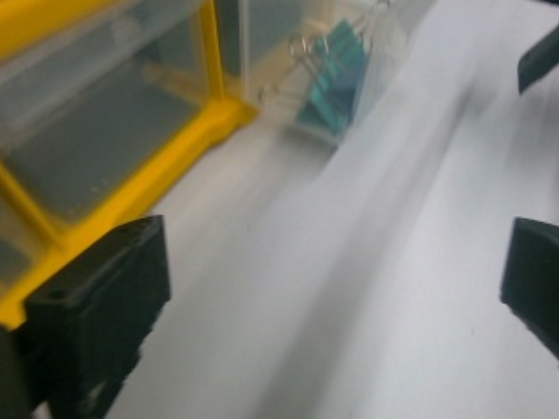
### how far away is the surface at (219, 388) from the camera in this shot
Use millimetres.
166

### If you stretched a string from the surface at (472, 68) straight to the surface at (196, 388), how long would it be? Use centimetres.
31.7

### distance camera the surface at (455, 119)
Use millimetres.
275

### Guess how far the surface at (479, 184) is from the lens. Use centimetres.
23.8

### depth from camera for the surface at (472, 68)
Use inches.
12.3

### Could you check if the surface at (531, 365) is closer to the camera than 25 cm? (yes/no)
Yes.

